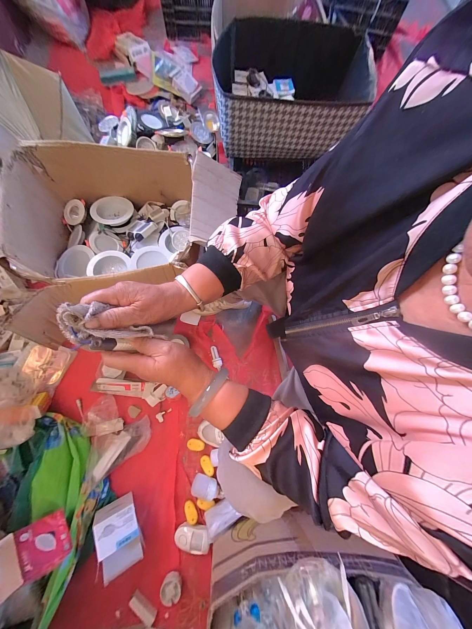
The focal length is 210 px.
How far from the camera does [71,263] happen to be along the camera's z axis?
662 millimetres

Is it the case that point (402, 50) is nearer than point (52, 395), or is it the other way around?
point (52, 395)

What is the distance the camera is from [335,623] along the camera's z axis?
0.340 metres

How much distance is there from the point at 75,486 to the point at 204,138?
46.86 inches

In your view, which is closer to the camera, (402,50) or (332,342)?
(332,342)

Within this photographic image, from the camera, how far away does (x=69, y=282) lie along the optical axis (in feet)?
1.636

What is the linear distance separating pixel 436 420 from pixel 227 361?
0.666 metres

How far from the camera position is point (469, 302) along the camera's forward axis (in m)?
0.135

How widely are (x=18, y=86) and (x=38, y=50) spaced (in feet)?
3.577

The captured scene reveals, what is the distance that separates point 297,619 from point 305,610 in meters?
0.026

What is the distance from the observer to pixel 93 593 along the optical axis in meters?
0.600

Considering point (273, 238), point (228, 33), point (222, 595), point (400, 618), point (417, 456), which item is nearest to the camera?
point (417, 456)

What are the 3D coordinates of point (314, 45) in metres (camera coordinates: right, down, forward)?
(0.249, -0.850, 0.651)

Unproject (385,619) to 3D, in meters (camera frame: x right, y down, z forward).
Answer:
(0.266, 0.544, 0.368)

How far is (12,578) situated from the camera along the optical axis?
1.423 ft

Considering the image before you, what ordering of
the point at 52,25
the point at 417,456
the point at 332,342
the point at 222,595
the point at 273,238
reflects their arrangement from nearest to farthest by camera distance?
the point at 417,456 < the point at 332,342 < the point at 273,238 < the point at 222,595 < the point at 52,25

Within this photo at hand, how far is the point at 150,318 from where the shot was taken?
0.255 meters

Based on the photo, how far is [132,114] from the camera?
68.3 cm

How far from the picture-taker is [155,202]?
2.544 feet

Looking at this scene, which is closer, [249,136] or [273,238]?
[273,238]

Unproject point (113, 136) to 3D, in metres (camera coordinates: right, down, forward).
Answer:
(-0.423, -0.616, 0.712)

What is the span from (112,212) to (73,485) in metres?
0.875

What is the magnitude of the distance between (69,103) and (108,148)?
541 mm
